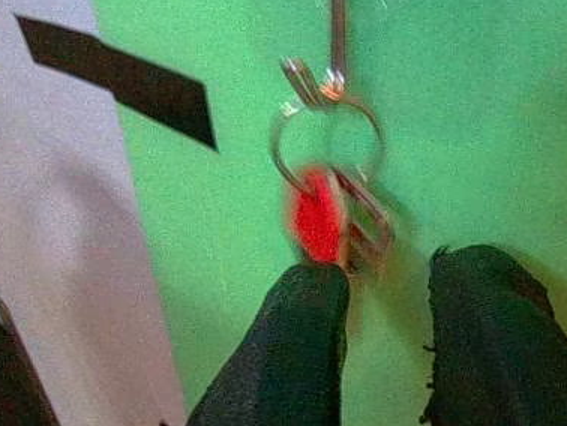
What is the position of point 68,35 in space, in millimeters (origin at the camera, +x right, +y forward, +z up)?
(-66, 194, 55)

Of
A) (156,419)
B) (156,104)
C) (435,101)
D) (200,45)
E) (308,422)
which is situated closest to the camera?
(308,422)

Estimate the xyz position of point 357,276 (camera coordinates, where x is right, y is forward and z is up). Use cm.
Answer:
(1.5, 12.3, -1.3)

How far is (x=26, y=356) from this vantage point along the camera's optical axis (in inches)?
22.64

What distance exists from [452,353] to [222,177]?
0.08 meters

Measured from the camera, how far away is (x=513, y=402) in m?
0.06

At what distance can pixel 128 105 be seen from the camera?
181mm

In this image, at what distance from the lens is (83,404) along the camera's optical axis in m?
0.48

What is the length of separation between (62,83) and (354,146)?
0.14 metres

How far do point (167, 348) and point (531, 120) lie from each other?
20.1 centimetres

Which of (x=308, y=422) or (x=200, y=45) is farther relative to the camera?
(x=200, y=45)

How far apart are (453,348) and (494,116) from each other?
0.111 feet

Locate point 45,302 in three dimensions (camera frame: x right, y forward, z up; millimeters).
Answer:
(-155, 411, -59)

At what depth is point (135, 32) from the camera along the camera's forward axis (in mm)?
159

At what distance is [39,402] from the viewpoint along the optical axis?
611 mm

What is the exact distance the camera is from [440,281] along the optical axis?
93mm

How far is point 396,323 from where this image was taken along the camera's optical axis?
0.394 ft

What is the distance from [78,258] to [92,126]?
0.10 m

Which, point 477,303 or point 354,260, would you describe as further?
point 354,260

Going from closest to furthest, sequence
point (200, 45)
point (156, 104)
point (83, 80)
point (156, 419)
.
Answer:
point (200, 45) → point (156, 104) → point (83, 80) → point (156, 419)

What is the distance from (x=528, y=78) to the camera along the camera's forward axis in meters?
0.08

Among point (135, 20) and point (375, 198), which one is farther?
point (135, 20)

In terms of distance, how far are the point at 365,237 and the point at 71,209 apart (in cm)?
18.9
